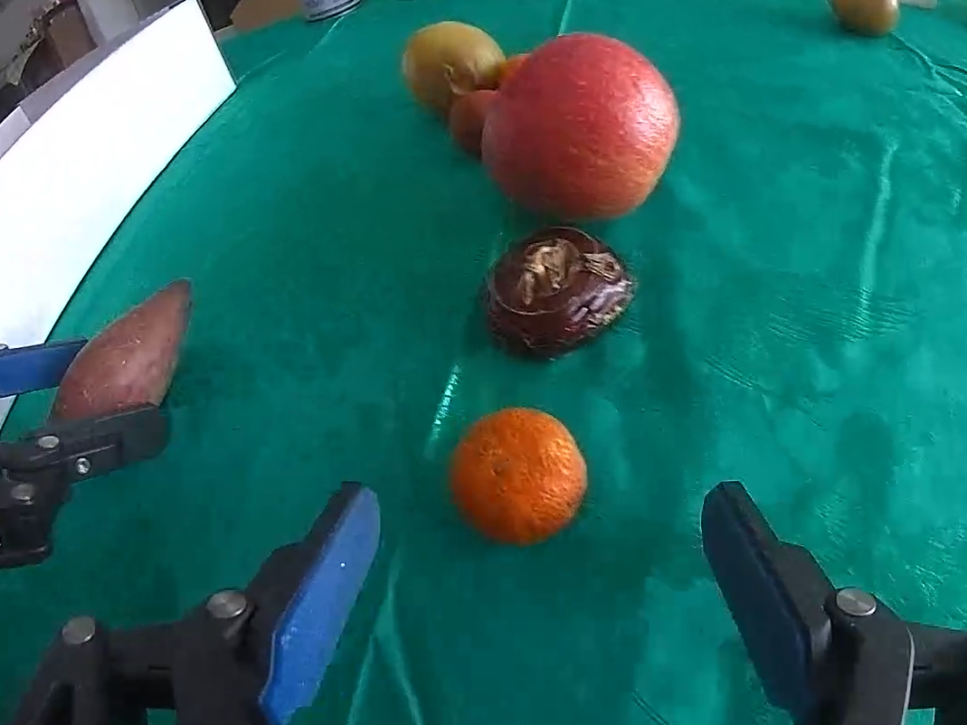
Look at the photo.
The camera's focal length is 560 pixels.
If this photo were printed on clear film and viewed from the back, would the yellow-green fruit at [448, 68] be on the left or right of the lone green fruit at [863, 3]? -> right
With a close-up lens at one fixed working distance, which of the big red round fruit at [580, 127] or the small orange at [518, 474] would take more scanning to image completely? -> the big red round fruit
Suppose the dark wrinkled fruit at [556, 294] leans over sideways onto the lone green fruit at [863, 3]. Which side of the dark wrinkled fruit at [556, 294] should be propped, left or right, camera's view? -> right
Stretching a string straight from the camera to each, which of the lone green fruit at [863, 3] or the dark wrinkled fruit at [556, 294] needs more string? -> the lone green fruit
If a radar at the camera scanned the scene, which of the big red round fruit at [580, 127] or the yellow-green fruit at [448, 68] would give the longer echo delay? -> the yellow-green fruit
